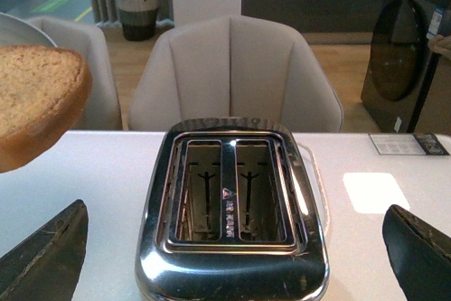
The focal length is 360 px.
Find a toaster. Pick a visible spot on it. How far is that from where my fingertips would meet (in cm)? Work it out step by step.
Where the fingertips would meet: pixel (233, 214), depth ≈ 10.0 cm
Toaster: pixel (232, 269), depth ≈ 27.0 cm
Forward = object depth - fingertip depth = 27.0 - 10.0 = 17.0 cm
Right of the fingertips ≈ 1.3 cm
Down from the fingertips ≈ 7.9 cm
Total distance = sqrt(forward^2 + right^2 + down^2) = sqrt(17.0^2 + 1.3^2 + 7.9^2) = 18.8 cm
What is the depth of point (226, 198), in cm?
33.5
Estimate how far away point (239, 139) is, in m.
0.42
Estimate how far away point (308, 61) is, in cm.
87.2
